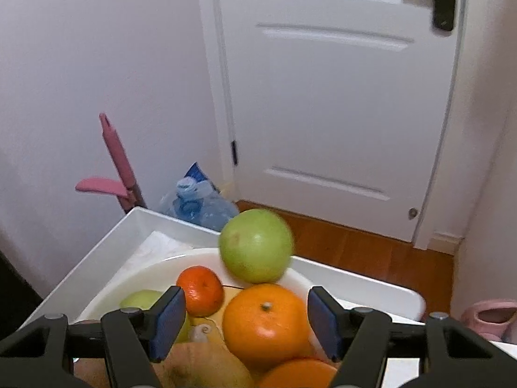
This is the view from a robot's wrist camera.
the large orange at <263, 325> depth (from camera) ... 0.21 m
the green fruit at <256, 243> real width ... 0.05 m
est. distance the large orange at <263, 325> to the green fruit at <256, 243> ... 0.05 m
